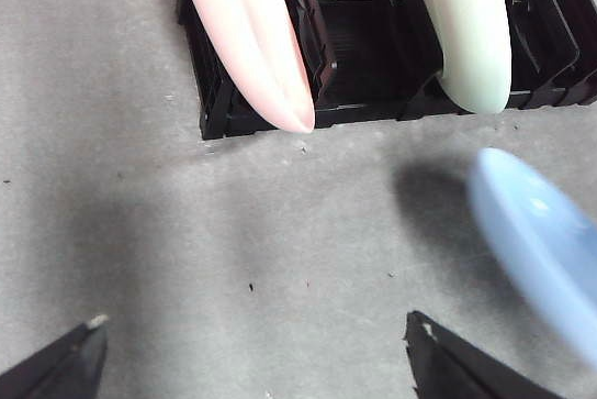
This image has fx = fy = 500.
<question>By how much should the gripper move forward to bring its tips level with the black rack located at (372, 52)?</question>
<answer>34.9 cm</answer>
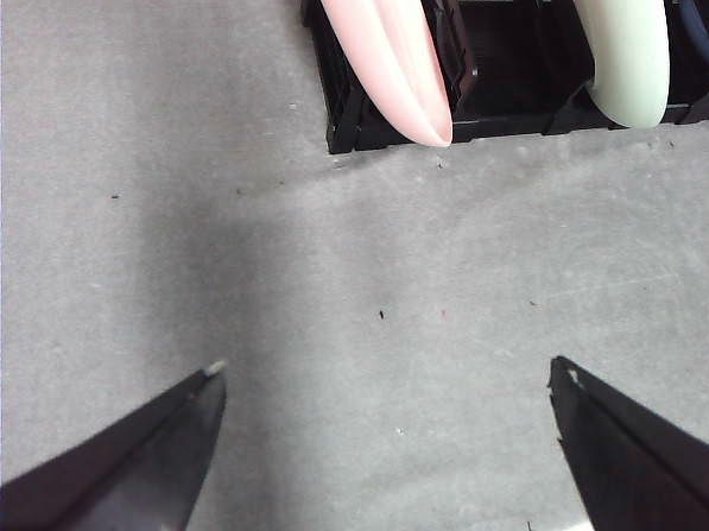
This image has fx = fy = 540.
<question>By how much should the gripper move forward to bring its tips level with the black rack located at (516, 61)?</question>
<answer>34.7 cm</answer>
